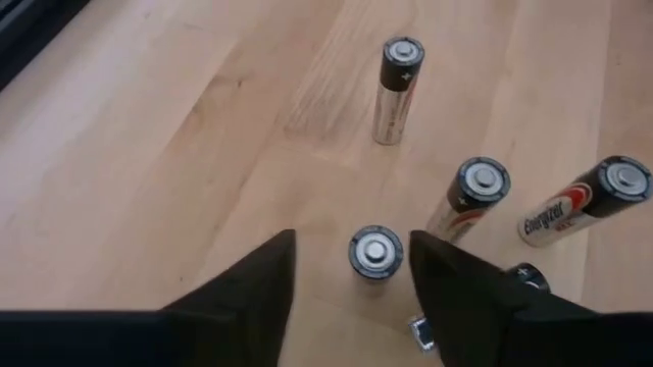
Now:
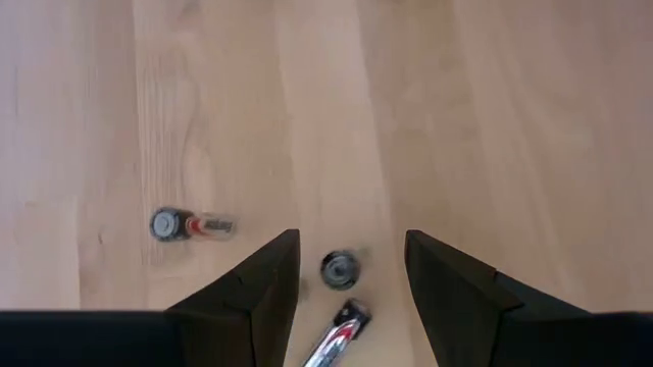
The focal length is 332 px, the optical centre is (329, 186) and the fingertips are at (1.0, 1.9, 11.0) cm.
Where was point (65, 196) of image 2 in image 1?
[227, 35]
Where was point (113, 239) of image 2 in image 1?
[253, 90]
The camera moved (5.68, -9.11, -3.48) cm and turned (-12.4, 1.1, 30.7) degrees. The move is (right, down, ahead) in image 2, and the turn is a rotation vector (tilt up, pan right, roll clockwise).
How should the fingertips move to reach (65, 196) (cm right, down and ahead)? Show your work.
In image 1: (227, 35)
Lens distortion: small
With the camera's turn undone = (227, 35) rotated by (12.4, -1.1, -30.7) degrees = (118, 28)
Parallax in y = 28 - 196 = -168 px
Pixels from centre = 28 - 186 = -158 px
Depth = (focal length * move down - pixels from centre * move ahead) / parallax = (332 * (-9.11) - (-158) * (-3.48)) / (-168) = (-3024.52 - 549.84) / (-168) = -3574.36 / (-168) = 21.3 cm
Right of the camera ~ -17.2 cm
Down from the camera ~ 0.6 cm
From the fingertips = (right, down, depth) - fingertips = (-17.2, 0.6, 21.3) - (1.0, 1.9, 11.0) = (-18.2, -1.3, 10.3) cm
If I closed now, would that point be between the fingertips? no
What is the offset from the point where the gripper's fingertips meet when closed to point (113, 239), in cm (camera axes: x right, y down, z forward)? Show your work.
In image 1: (253, 90)
Lens distortion: small
With the camera's turn undone = (253, 90) rotated by (12.4, -1.1, -30.7) degrees = (179, 69)
Parallax in y = 69 - 239 = -170 px
Pixels from centre = 69 - 186 = -117 px
Depth = (focal length * move down - pixels from centre * move ahead) / parallax = (332 * (-9.11) - (-117) * (-3.48)) / (-170) = (-3024.52 - 407.16) / (-170) = -3431.68 / (-170) = 20.2 cm
Right of the camera ~ -13.3 cm
Down from the camera ~ 3.2 cm
From the fingertips = (right, down, depth) - fingertips = (-13.3, 3.2, 20.2) - (1.0, 1.9, 11.0) = (-14.3, 1.3, 9.2) cm
If I closed now, would that point be between the fingertips? no
